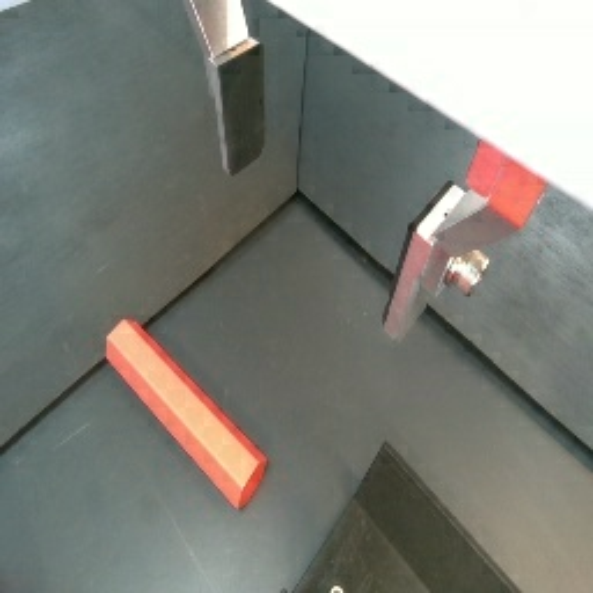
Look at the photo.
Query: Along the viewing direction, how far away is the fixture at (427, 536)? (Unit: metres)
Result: About 0.235 m.
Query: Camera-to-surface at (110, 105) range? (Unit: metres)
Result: About 0.305 m.
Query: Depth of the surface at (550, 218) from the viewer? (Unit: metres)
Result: About 0.289 m.
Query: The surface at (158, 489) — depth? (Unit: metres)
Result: About 0.270 m.
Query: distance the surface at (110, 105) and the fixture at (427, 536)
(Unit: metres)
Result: About 0.348 m.
